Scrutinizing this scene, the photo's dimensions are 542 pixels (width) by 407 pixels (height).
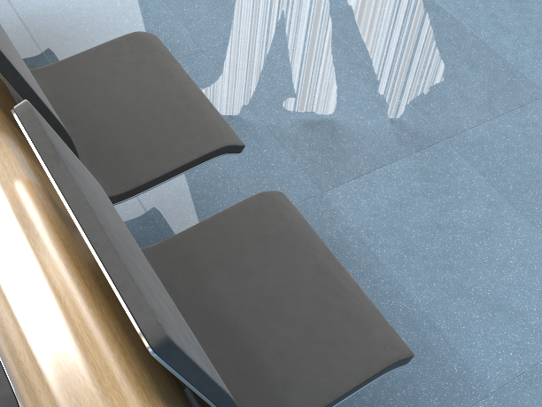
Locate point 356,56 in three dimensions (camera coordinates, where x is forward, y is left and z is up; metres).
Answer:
(2.79, -0.31, 0.53)

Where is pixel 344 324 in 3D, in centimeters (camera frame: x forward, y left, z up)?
(158, -15, -24)

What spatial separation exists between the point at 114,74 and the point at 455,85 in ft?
4.21

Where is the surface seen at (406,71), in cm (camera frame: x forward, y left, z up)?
(244, -43, 41)

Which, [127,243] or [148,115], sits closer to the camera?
[127,243]

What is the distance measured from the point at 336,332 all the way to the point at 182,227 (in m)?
0.77

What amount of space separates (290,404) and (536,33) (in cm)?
208

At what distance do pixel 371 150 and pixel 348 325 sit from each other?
1014 mm

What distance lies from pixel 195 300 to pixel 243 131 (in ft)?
3.19

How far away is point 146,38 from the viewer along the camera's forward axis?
6.91 ft

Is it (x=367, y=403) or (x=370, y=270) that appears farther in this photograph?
(x=370, y=270)

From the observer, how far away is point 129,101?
76.9 inches

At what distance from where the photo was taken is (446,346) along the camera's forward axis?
2.05 metres

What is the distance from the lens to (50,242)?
1.19 m

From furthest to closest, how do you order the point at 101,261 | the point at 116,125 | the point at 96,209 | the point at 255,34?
the point at 255,34 > the point at 116,125 > the point at 96,209 > the point at 101,261

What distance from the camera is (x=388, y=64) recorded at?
7.92 ft

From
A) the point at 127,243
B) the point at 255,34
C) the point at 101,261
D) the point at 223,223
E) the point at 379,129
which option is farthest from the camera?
the point at 379,129

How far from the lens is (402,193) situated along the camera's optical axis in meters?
2.38

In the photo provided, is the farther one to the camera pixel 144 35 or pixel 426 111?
pixel 426 111

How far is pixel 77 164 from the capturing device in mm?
1296

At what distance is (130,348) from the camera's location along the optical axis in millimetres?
1127

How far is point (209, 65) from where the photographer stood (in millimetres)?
2684

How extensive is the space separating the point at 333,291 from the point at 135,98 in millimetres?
722
